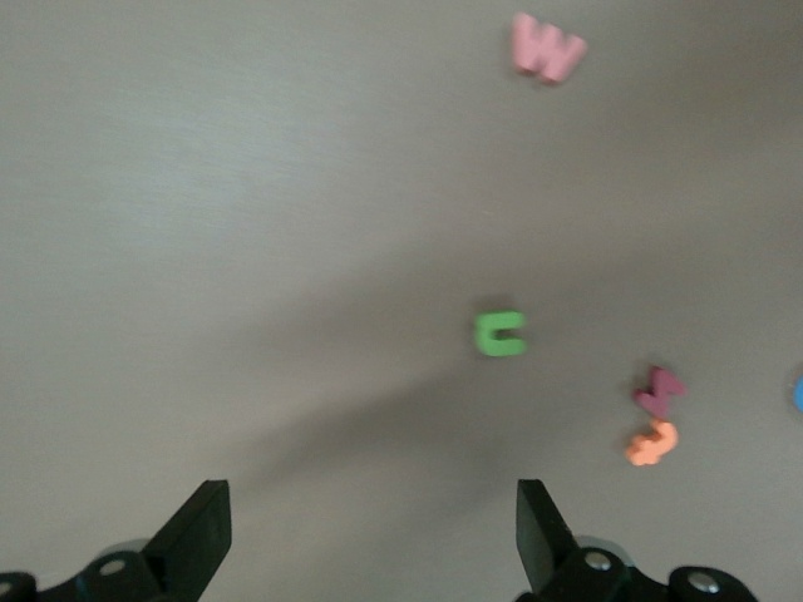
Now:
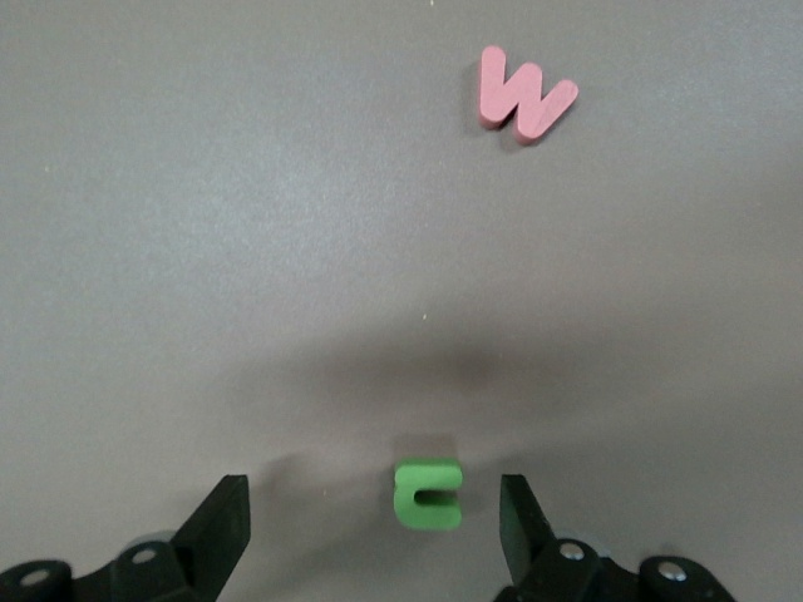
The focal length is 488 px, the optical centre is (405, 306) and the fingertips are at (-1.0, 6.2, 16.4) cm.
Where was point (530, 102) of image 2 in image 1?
[553, 54]
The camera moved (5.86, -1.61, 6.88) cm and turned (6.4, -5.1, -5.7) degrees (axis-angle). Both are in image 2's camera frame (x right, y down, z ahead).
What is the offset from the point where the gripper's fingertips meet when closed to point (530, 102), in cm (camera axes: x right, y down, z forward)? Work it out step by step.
Match in image 1: (553, 54)
Lens distortion: small
Corrected for the turn = (553, 54) rotated by (-6.4, 5.1, 5.7) degrees = (615, 130)
Disparity in x = 615 - 530 = 85 px
Pixels from centre = 615 - 405 = 210 px
Depth = (focal length * move right - pixels from centre * move ahead) / disparity = (488 * 5.86 - 210 * 6.88) / 85 = (2859.68 - 1444.8) / 85 = 1414.88 / 85 = 16.6 cm
Right of the camera = (x - centre x) * depth / focal length = (530 - 405) * 16.6 / 488 = 4.3 cm
Down from the camera = (y - centre y) * depth / focal length = (102 - 306) * 16.6 / 488 = -6.9 cm
Offset = (right, down, depth) - fingertips = (4.3, -6.9, 16.6) - (-1.0, 6.2, 16.4) = (5.3, -13.1, 0.2) cm
Between the fingers? no
